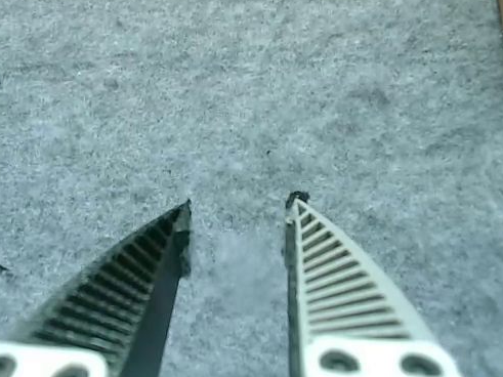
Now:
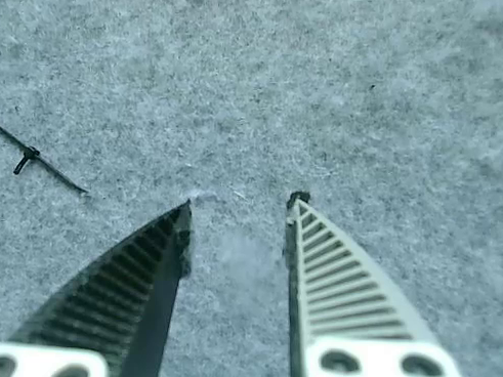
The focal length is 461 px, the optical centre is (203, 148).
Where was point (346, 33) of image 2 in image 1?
[244, 106]
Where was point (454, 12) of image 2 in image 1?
[332, 84]
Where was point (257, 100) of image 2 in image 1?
[169, 171]
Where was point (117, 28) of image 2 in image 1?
[40, 112]
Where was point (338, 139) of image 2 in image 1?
[242, 201]
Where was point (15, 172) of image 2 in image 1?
out of view
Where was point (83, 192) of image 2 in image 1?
[5, 270]
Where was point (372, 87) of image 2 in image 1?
[268, 152]
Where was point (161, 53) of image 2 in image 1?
[81, 133]
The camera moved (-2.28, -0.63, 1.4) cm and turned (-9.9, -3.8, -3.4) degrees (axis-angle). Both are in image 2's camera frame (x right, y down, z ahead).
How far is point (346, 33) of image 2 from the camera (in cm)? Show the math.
Same point in image 1: (244, 106)
Lens distortion: small
Without the rotation = (244, 106) rotated by (9.9, 3.8, 3.4) degrees = (282, 26)
Parallax in x = 282 - 346 = -64 px
Pixels from centre = 282 - 203 = 79 px
Depth = (focal length * move right - pixels from centre * move ahead) / parallax = (461 * (-2.28) - 79 * 1.4) / (-64) = (-1051.08 - 110.6) / (-64) = -1161.68 / (-64) = 18.2 cm
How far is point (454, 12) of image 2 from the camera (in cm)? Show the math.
Same point in image 1: (332, 84)
Lens distortion: small
Without the rotation = (332, 84) rotated by (9.9, 3.8, 3.4) degrees = (378, 7)
Parallax in x = 378 - 454 = -76 px
Pixels from centre = 378 - 203 = 175 px
Depth = (focal length * move right - pixels from centre * move ahead) / parallax = (461 * (-2.28) - 175 * 1.4) / (-76) = (-1051.08 - 245) / (-76) = -1296.08 / (-76) = 17.1 cm
